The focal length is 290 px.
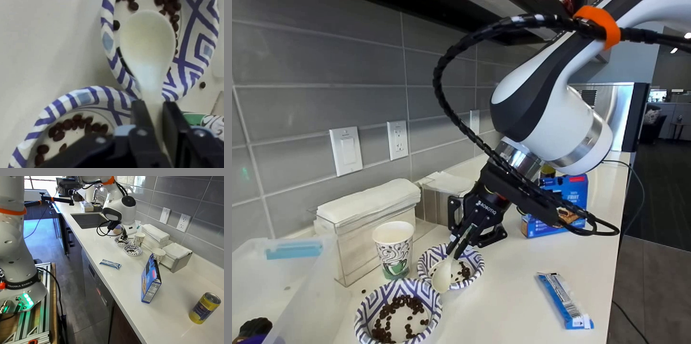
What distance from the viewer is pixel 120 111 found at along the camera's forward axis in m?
0.267

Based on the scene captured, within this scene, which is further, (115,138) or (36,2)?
(36,2)

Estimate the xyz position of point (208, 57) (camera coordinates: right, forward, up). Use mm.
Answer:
(102, 313, 28)

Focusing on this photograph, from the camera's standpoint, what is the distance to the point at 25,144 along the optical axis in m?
0.207

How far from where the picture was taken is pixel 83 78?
26.9 cm

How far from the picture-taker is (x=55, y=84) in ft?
0.827

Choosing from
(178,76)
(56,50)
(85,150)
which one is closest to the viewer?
(85,150)

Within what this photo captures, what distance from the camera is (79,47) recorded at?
0.861ft

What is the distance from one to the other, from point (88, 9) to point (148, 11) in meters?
0.076

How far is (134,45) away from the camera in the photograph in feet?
0.656

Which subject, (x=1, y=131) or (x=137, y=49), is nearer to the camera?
(x=137, y=49)

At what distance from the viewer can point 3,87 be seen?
22.6 centimetres

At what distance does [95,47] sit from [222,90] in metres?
0.218

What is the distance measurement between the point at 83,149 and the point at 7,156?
5.80 inches

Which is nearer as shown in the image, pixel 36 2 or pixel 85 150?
pixel 85 150

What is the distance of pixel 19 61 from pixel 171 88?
149mm

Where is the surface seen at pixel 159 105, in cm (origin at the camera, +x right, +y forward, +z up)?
(2.9, 17.9, -1.3)

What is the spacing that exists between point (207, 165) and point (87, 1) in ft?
0.652

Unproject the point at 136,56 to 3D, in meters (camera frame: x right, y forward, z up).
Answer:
(0.016, 0.197, 0.019)

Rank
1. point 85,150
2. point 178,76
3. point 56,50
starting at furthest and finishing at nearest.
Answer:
point 178,76, point 56,50, point 85,150

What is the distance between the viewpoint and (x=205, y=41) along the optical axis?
31.5cm

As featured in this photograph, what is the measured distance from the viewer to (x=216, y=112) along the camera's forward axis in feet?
1.307

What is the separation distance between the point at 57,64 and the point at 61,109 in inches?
2.00
